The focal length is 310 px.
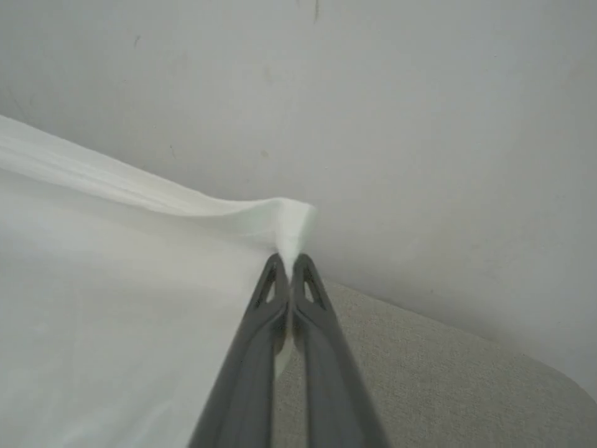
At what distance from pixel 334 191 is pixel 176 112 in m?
0.226

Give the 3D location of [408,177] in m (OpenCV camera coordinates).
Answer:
(0.127, -0.054, 0.364)

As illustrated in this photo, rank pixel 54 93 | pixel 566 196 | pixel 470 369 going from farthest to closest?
pixel 54 93 > pixel 566 196 > pixel 470 369

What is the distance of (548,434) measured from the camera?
0.708 ft

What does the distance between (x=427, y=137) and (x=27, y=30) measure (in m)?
0.510

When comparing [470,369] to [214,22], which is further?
[214,22]

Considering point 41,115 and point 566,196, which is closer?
point 566,196

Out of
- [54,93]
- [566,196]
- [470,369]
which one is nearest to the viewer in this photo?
[470,369]

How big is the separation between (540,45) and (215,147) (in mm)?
349

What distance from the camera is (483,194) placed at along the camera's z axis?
350mm

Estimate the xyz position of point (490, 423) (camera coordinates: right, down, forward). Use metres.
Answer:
(0.143, 0.148, 0.215)

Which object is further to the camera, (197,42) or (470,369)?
(197,42)

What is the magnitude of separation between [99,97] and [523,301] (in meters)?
0.643

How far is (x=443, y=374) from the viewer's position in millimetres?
241

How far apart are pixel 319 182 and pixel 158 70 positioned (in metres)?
0.233

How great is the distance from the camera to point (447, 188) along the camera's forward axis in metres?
0.359

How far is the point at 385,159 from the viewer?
35.9cm

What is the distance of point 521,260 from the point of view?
383 mm

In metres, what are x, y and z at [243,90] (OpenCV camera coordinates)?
(-0.062, -0.151, 0.358)

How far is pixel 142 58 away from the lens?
369mm

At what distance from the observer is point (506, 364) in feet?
0.848

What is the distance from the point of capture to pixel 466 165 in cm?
33.8

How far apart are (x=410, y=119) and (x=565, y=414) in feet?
0.966
